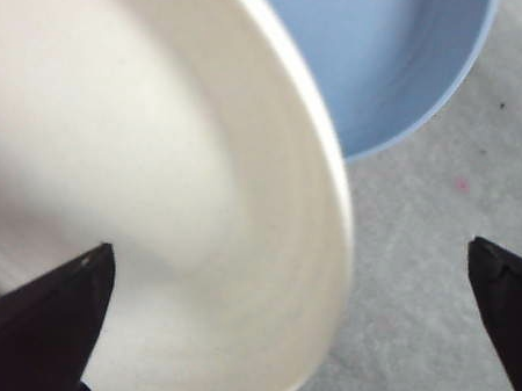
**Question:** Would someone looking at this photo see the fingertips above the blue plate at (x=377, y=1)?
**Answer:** No.

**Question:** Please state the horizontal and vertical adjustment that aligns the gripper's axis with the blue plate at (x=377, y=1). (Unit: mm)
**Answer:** Right 36 millimeters, then up 53 millimeters.

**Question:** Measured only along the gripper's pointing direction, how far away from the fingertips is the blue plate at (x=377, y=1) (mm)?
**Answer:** 118 millimeters.

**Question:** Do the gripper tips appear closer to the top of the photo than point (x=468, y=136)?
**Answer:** No.

